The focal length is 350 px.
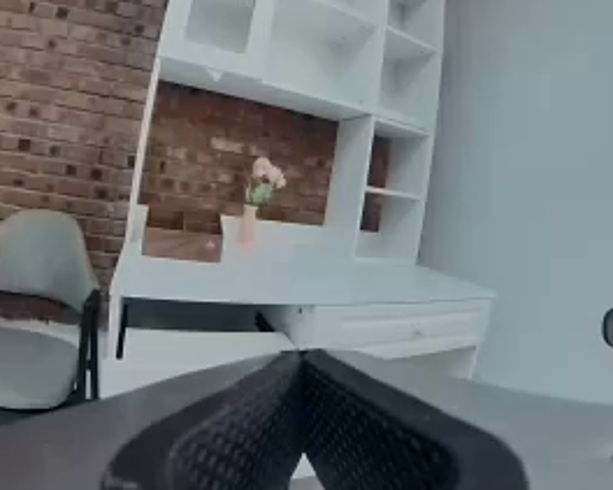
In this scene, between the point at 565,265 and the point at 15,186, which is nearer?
the point at 15,186

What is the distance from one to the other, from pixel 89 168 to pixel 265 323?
0.78 m

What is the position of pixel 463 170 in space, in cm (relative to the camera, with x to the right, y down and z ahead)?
(70.4, -31.6, 147.4)

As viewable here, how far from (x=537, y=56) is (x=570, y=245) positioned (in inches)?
29.44

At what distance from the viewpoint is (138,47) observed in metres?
1.02

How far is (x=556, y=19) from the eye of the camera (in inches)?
40.92

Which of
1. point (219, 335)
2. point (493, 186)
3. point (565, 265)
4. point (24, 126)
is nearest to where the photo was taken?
point (219, 335)

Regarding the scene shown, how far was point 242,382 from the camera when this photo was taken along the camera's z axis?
95 mm

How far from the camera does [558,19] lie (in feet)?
3.38

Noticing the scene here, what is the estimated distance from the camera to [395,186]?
1410mm

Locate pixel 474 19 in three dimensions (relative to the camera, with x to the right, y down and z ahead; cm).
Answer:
(82.9, -105.0, 137.4)

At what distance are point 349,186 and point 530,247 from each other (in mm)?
722

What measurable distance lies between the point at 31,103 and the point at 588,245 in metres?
1.93

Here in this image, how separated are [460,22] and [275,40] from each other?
39.76 inches

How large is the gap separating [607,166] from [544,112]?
322 mm

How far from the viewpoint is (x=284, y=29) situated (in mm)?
1143

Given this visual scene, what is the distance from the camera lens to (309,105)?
1145mm

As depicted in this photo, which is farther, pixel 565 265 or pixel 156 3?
pixel 565 265

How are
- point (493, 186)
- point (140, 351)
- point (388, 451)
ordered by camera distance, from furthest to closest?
point (493, 186), point (140, 351), point (388, 451)

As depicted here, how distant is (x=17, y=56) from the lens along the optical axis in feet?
2.79

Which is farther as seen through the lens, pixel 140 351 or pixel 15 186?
pixel 15 186

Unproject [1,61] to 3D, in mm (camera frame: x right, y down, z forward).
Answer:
(-1024, -567, 829)

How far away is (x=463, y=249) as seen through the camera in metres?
1.48
